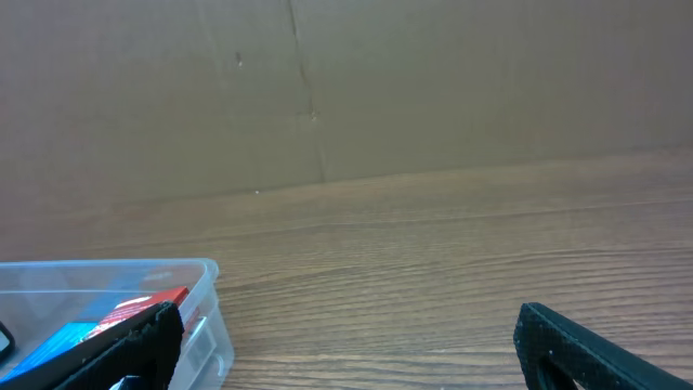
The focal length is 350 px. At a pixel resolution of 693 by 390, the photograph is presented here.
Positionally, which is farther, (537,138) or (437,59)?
(537,138)

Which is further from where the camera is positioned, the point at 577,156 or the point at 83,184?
the point at 83,184

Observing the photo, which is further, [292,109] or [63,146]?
[63,146]

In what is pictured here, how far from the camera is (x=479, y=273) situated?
370 millimetres

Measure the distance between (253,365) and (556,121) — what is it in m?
0.56

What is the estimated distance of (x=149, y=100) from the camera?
606 millimetres

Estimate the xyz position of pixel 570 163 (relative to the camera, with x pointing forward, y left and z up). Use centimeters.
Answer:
(56.4, -36.7, 4.9)

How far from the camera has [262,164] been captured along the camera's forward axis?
64.1 centimetres

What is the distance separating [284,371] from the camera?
0.30 meters

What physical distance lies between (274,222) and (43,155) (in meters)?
0.51

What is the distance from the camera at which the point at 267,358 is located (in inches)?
12.39

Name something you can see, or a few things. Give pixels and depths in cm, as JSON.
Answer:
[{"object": "wall", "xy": [434, 88], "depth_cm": 55.8}]

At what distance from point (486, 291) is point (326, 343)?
0.16 m

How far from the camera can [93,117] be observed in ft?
2.06

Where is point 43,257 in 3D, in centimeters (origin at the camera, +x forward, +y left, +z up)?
(55.5, 47.8, -10.2)

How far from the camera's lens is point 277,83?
576mm

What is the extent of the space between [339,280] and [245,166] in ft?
1.11

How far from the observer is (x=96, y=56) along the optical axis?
581mm
